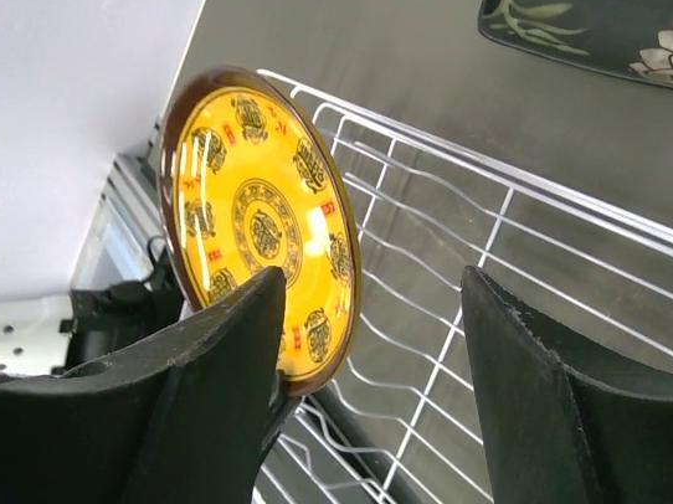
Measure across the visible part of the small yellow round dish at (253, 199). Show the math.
Real size ≈ 14.5 cm
Edge pixels: (219, 68), (301, 393)
Size in the image = √((301 - 219)² + (393 - 68)²) = 335 px
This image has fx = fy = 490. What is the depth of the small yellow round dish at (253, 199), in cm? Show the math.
Depth = focal length · real size / size in the image = 490 · 14.5 / 335 = 21.2 cm
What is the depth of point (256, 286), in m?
0.121
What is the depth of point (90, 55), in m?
0.641
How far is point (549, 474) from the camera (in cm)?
7.4
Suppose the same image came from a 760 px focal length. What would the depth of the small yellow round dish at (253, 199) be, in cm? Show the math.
Depth = focal length · real size / size in the image = 760 · 14.5 / 335 = 32.9 cm
